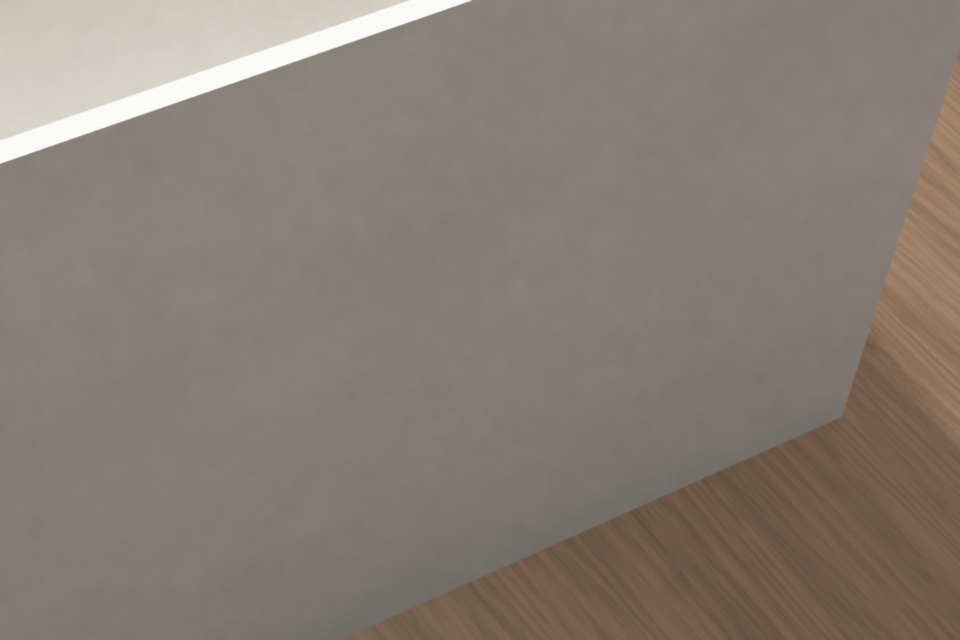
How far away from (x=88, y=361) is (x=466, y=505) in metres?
0.141

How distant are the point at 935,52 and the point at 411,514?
0.169 meters

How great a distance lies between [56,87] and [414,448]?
0.803 ft

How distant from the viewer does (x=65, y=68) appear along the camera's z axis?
58.5cm

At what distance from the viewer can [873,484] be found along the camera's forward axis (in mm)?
492

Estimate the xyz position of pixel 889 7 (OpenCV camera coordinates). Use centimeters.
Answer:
(8.6, -6.6, 35.5)

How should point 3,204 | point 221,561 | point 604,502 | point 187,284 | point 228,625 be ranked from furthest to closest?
point 604,502 > point 228,625 > point 221,561 > point 187,284 > point 3,204

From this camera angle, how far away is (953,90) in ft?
1.911

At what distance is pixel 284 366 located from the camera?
353 millimetres

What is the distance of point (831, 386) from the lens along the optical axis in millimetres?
486

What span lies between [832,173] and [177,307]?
161 mm

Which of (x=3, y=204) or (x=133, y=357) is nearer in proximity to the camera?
(x=3, y=204)

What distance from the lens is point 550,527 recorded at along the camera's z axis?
0.471 m

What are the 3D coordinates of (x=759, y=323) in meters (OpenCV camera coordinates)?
(0.072, 0.001, 0.436)

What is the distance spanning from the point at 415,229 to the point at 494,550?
0.152 meters

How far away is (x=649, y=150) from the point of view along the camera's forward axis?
35.5 centimetres

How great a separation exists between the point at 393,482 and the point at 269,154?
13.1 centimetres

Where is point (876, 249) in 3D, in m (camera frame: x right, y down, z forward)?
(0.102, -0.018, 0.435)

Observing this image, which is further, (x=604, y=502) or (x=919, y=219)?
(x=919, y=219)

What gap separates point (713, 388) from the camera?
1.483 feet

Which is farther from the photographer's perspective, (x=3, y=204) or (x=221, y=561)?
(x=221, y=561)

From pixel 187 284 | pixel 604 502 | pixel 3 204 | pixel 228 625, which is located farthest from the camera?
pixel 604 502

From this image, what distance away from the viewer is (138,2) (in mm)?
604
